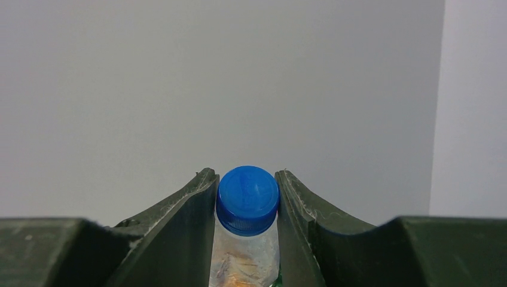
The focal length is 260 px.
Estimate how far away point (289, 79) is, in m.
0.40
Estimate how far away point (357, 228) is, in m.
0.07
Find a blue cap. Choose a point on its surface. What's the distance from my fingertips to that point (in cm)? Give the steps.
Where the fingertips would meet: pixel (246, 175), depth ≈ 14.9 cm
Blue cap: pixel (249, 192), depth ≈ 11.2 cm
Ahead = object depth − fingertip depth = 11.2 − 14.9 = -3.7 cm
Right of the fingertips ≈ 0.2 cm
Down from the fingertips ≈ 0.3 cm
Distance = √(ahead² + right² + down²) = √((-3.7)² + 0.2² + 0.3²) = 3.7 cm
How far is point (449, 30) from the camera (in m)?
0.41
